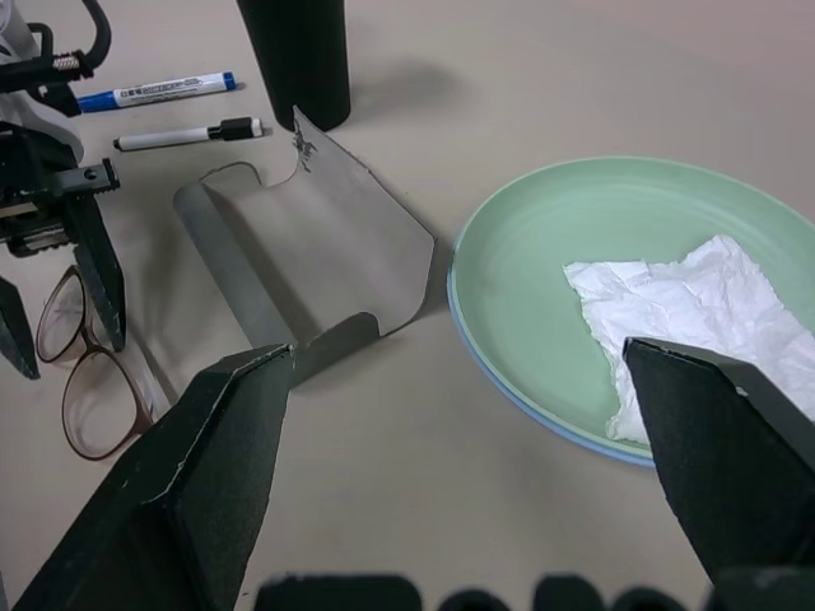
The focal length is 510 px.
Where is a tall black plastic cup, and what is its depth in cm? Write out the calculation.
Location: (282, 35)
Opposite edges: (260, 66), (347, 61)
Size in pixels = √((347 − 260)² + (66 − 61)²) = 87 px
Real size ≈ 6.1 cm
Depth = focal length × real size ÷ size in pixels = 510 × 6.1 ÷ 87 = 35.8 cm
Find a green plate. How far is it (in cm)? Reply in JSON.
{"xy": [609, 209], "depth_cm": 30.2}
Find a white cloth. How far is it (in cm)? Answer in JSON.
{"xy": [711, 299], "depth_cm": 25.1}
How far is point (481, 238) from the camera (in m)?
0.28
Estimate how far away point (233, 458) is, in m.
0.07
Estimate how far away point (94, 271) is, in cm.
26.1
